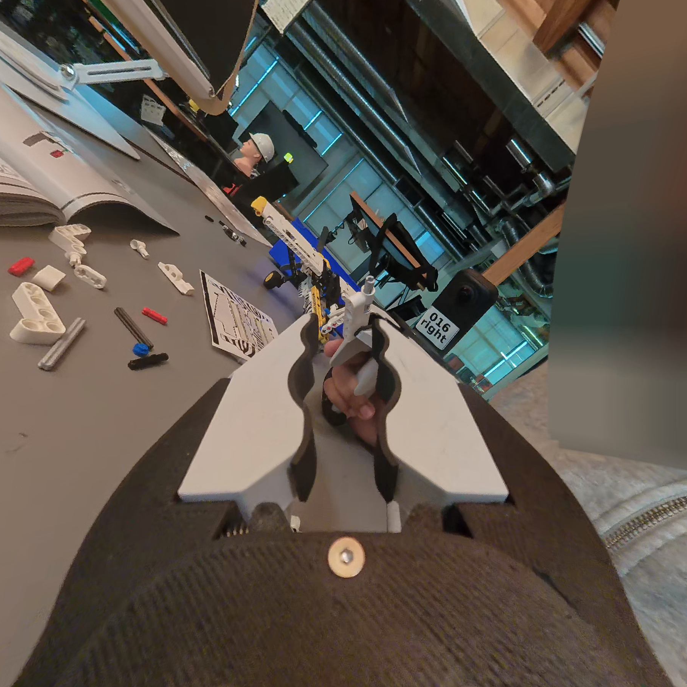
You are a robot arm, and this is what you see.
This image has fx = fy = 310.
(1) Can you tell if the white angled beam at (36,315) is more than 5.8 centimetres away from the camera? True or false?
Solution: true
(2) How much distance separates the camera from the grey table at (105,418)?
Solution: approx. 13.3 centimetres
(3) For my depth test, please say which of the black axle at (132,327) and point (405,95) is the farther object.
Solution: point (405,95)
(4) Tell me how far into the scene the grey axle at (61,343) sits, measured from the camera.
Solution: approx. 13.9 centimetres
